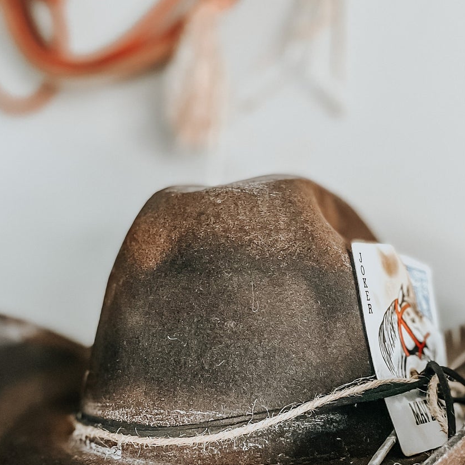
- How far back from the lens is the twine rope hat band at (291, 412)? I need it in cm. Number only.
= 36.1
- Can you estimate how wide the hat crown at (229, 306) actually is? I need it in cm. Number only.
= 14.0
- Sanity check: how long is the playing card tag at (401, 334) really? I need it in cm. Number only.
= 9.1
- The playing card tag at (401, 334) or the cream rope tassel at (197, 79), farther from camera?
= cream rope tassel
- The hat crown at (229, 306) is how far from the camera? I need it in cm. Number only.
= 36.8
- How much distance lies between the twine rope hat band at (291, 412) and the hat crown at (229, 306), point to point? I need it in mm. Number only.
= 51
